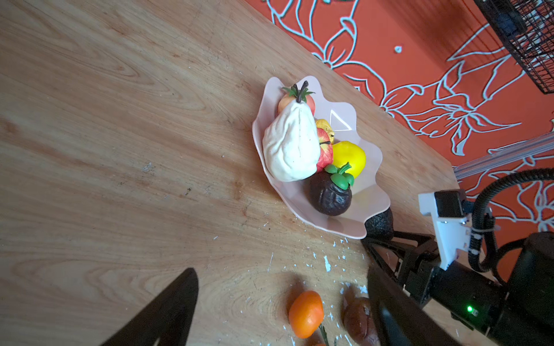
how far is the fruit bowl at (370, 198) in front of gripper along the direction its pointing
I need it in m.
Approximately 0.197m.
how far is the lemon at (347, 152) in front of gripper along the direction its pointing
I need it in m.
Approximately 0.219m.
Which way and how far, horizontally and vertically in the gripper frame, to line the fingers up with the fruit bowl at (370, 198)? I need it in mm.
Move 147mm right and 97mm down.
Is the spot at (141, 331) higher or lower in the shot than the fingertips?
In the shot, the spot at (141, 331) appears lower than the fingertips.
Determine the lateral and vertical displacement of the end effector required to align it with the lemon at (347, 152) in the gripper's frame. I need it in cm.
The gripper should go 10.5cm right and 2.9cm down.
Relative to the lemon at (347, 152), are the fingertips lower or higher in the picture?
In the picture, the fingertips appear lower than the lemon at (347, 152).
